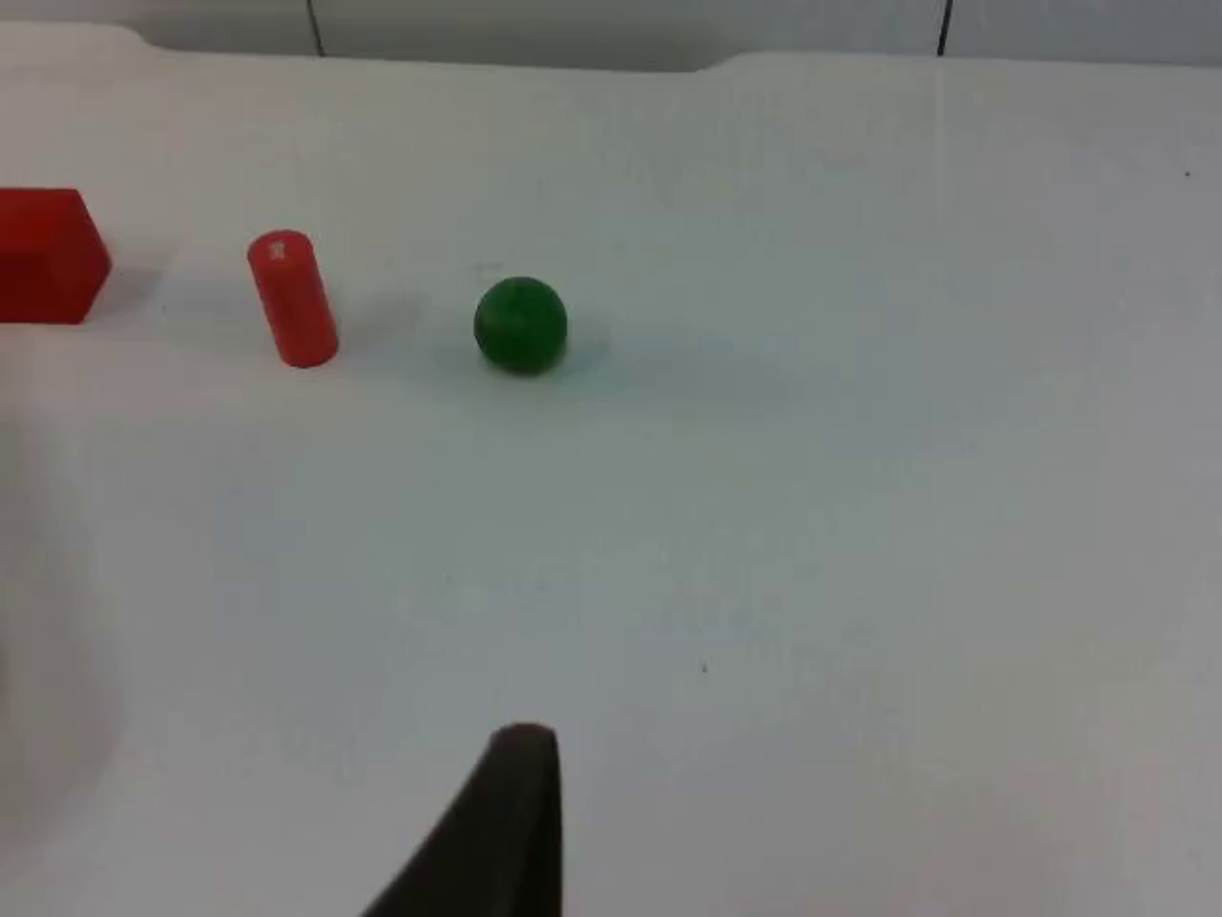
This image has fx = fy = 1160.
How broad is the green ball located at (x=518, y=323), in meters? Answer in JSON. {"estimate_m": 0.043}
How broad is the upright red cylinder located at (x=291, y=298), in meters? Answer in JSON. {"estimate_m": 0.029}
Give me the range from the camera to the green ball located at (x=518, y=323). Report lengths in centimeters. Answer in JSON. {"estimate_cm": 52.9}
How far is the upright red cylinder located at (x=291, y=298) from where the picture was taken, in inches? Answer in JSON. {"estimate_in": 20.8}
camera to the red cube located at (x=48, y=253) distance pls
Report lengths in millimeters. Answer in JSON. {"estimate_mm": 558}
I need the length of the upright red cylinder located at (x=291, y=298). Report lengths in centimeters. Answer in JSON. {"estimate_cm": 6.6}
